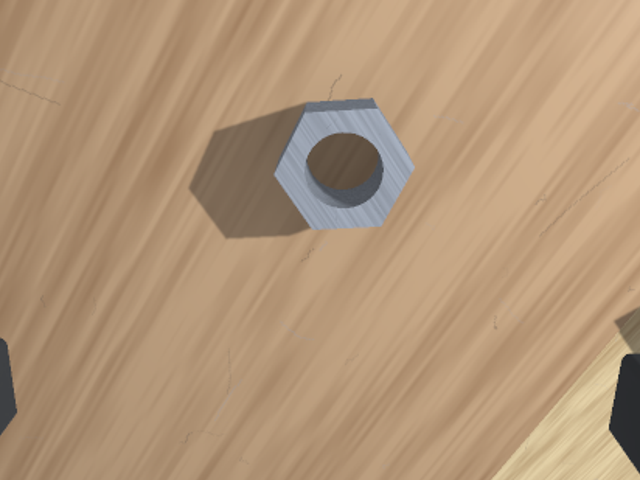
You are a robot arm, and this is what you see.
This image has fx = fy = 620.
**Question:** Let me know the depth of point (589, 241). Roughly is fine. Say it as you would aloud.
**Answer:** twenty-three centimetres

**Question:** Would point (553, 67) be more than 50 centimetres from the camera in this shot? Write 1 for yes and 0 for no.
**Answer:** 0

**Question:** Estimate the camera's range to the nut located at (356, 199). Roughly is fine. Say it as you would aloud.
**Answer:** twenty-one centimetres

